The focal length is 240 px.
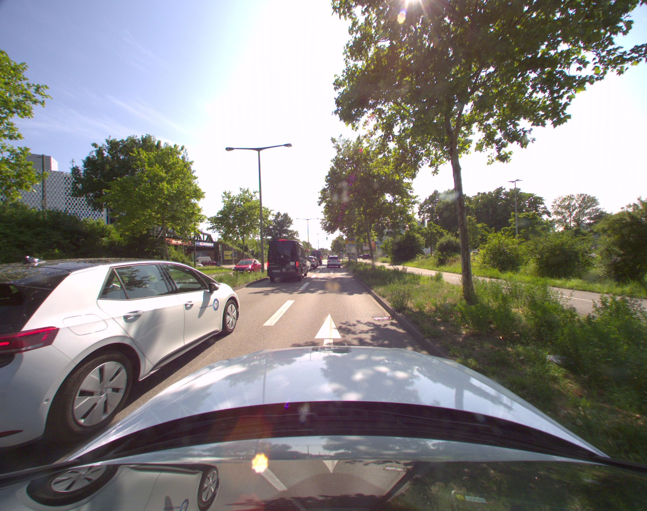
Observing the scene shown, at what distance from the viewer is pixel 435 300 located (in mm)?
6502

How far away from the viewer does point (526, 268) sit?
13.8m

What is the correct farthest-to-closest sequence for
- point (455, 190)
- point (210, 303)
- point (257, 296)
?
point (257, 296) → point (455, 190) → point (210, 303)

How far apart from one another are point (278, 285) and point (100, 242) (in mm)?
31466

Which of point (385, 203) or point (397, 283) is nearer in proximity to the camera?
point (397, 283)

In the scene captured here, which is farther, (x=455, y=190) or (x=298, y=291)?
(x=298, y=291)

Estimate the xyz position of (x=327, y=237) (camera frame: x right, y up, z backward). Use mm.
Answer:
(-114, 3798, -55977)

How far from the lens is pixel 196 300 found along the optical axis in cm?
371

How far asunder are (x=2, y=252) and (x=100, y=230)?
39.3 ft

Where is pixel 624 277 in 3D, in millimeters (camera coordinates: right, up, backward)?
(11065, -857, -9032)

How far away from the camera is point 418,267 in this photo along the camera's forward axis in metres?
26.6

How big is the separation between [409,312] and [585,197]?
10711cm

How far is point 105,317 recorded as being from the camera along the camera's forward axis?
2.28 m

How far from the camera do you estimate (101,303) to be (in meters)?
2.31

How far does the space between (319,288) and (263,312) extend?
201 inches

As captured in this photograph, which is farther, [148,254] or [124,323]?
[148,254]

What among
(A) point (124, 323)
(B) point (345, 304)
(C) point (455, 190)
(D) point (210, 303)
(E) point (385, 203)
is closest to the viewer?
(A) point (124, 323)

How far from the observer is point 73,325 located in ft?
6.52

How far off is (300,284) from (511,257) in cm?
1295

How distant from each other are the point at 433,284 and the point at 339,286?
445 cm

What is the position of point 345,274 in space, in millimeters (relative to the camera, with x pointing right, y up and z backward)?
(1490, -1703, -20578)

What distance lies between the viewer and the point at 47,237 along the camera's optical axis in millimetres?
24104

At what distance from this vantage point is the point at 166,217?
21.2 meters
